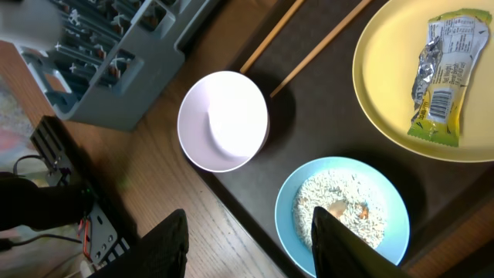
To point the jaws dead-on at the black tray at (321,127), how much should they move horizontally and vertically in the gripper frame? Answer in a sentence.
Aligning the claw with the black tray at (321,127) in the gripper's frame takes 89 mm right and 40 mm down.
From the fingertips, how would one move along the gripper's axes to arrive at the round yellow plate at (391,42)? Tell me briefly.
Estimate: 160 mm right, 53 mm up and 220 mm forward.
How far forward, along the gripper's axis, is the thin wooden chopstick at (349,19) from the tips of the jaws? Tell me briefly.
252 mm more.
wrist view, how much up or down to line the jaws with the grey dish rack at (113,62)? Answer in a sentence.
The grey dish rack at (113,62) is 27 mm up.
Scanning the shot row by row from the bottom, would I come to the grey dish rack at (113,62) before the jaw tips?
No.
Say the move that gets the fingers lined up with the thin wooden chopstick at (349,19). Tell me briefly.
121 mm right and 76 mm up, then it's aligned.
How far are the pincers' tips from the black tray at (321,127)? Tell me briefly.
Approximately 225 mm.
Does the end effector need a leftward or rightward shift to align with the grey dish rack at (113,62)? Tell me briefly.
left
